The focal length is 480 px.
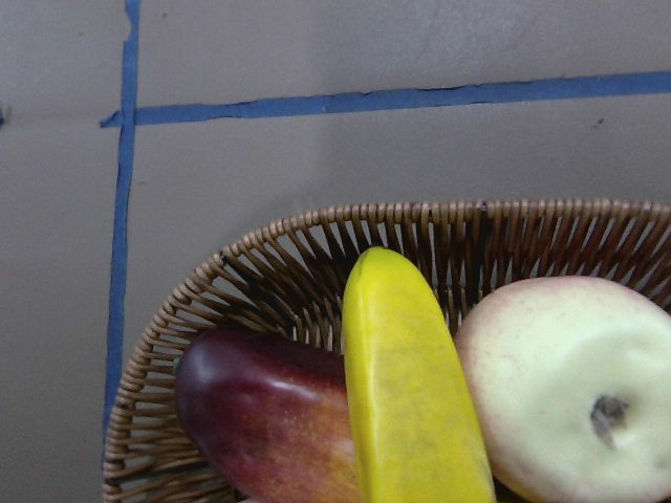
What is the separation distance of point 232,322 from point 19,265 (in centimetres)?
14.8

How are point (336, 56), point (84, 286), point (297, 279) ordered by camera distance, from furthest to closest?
point (84, 286) → point (336, 56) → point (297, 279)

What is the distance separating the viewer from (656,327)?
14.7cm

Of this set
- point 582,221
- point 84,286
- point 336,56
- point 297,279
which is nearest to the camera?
point 582,221

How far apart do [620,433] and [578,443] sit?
0.041 feet

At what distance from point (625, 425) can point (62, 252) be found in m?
0.279

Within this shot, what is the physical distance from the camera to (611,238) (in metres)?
0.184

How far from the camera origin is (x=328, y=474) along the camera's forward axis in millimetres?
175

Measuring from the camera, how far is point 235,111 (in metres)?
0.259

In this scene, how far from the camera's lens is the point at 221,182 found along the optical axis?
0.258m

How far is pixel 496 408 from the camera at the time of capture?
0.151 metres

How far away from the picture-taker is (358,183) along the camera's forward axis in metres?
0.242

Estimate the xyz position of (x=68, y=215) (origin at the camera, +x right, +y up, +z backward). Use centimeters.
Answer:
(-15.3, 2.0, -27.6)

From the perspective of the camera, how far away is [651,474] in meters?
0.139

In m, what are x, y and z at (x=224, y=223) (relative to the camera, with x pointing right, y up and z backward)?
(-0.059, 0.014, -0.255)

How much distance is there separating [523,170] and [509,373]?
4.42 inches

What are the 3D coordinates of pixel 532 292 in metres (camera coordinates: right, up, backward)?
(0.067, -0.015, -0.166)

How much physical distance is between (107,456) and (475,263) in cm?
17.9

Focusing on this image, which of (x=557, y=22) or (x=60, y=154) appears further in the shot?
(x=60, y=154)

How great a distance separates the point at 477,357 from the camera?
162 mm

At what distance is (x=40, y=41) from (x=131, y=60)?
65 millimetres

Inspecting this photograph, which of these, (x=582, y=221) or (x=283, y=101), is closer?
(x=582, y=221)

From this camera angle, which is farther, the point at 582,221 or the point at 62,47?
the point at 62,47
